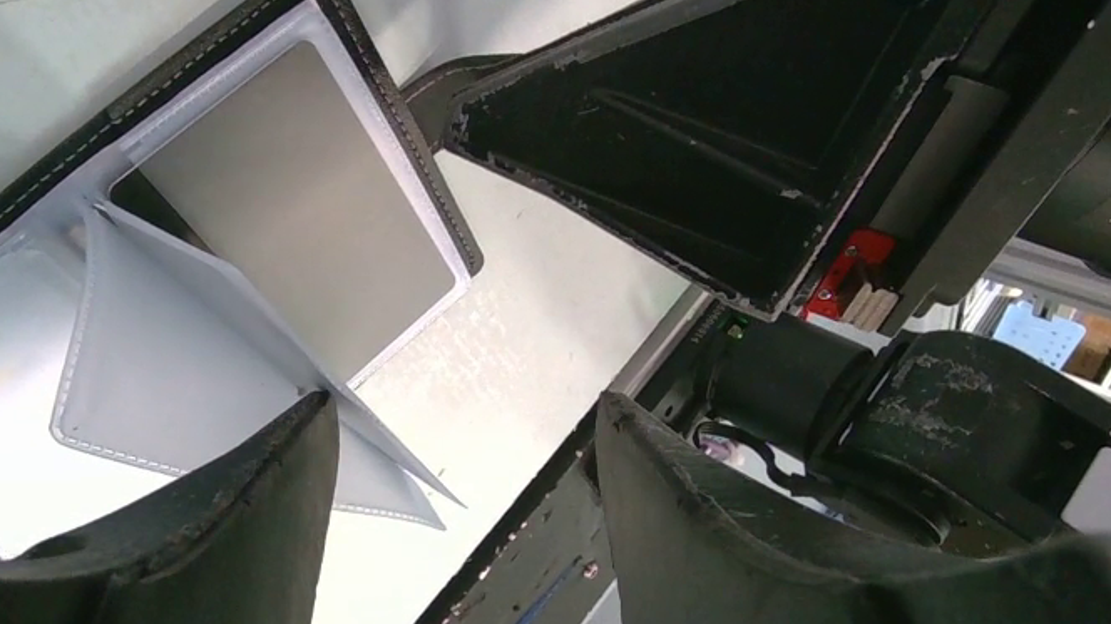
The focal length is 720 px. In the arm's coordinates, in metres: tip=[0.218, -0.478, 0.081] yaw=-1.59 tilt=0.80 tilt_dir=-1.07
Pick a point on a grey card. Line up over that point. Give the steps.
Grey card: at (303, 199)
Spot straight below the gripper: (315, 304)
Error right in the image ≈ -0.001 m
Error up in the image ≈ 0.029 m
Image right, in the arm's axes = (cos(yaw), sin(yaw)) = (cos(-1.59), sin(-1.59)) = (-0.019, -1.000)
Image up, in the arm's axes = (-sin(yaw), cos(yaw)) = (1.000, -0.019)
Move = error right × image right + error up × image up = -0.001 × (-0.019, -1.000) + 0.029 × (1.000, -0.019) = (0.029, 0.000) m
New position = tip + move = (0.218, -0.478) + (0.029, 0.000) = (0.247, -0.478) m
Distance to move = √(0.029² + 0.000²) = 0.029 m
Lined up to begin with (within 0.02 m)? 0.029 ≥ 0.02, so no
